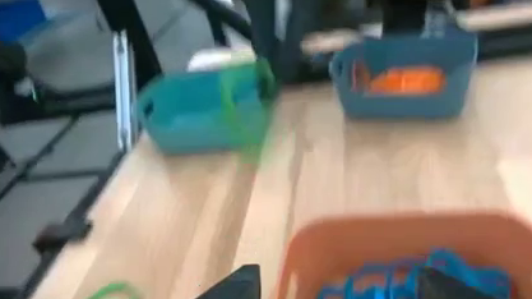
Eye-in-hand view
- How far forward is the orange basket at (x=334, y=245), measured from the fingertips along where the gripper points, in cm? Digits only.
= 16.3
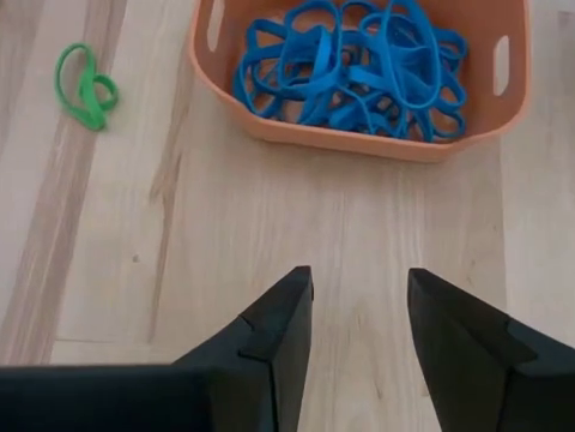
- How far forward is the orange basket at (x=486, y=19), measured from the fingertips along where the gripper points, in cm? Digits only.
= 14.3
